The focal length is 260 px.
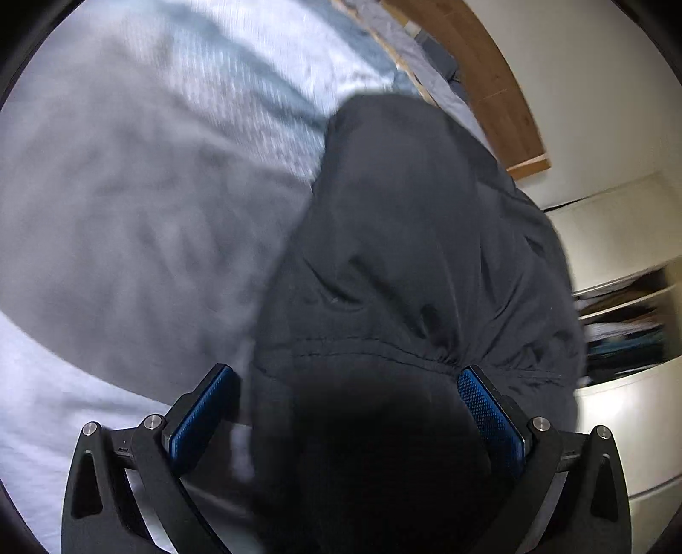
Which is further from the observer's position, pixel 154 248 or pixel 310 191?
pixel 310 191

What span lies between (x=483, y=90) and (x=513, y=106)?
0.736 feet

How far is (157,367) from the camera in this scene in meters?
0.079

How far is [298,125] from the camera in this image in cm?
17.5

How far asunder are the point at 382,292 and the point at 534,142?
1893mm

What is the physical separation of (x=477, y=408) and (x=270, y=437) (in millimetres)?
87

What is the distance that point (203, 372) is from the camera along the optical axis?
0.309 feet

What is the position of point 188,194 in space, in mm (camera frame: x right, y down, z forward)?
(-75, -46, 103)

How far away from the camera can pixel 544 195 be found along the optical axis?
5.146 feet

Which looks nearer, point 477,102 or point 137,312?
point 137,312

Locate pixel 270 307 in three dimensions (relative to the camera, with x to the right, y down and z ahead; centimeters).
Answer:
(-3.6, 0.8, 12.3)

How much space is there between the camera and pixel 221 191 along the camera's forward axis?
0.117 metres

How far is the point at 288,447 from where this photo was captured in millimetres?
94

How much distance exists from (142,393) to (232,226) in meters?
0.088

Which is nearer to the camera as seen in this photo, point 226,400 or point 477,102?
point 226,400

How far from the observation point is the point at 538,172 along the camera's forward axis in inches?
52.87

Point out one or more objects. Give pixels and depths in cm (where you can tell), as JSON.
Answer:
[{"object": "dark puffy jacket", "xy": [409, 256]}, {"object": "wooden headboard", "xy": [490, 85], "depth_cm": 97.8}]

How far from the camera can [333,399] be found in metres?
0.104
